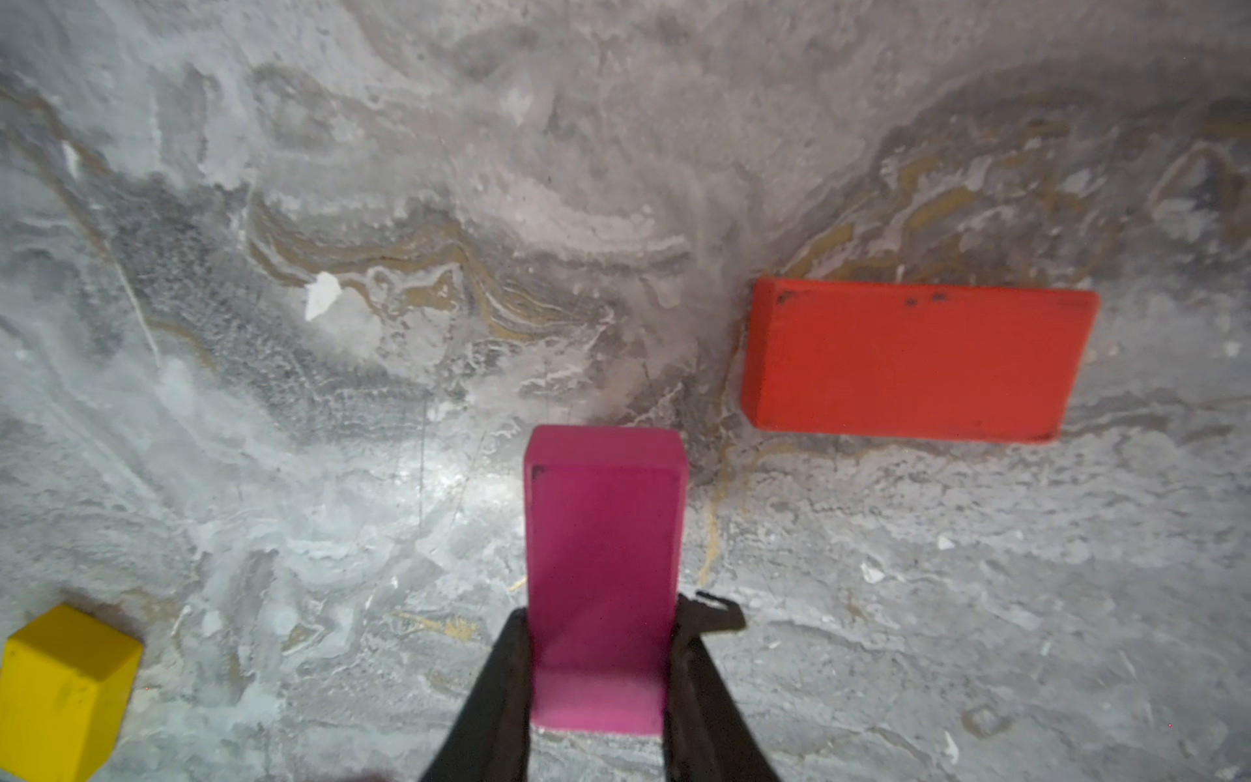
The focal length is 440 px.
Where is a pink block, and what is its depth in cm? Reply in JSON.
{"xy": [606, 479], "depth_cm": 7.3}
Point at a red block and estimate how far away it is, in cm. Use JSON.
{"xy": [940, 362], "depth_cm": 8.6}
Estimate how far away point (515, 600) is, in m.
0.127
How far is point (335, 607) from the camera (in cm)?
13.2
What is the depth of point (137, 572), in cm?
13.3
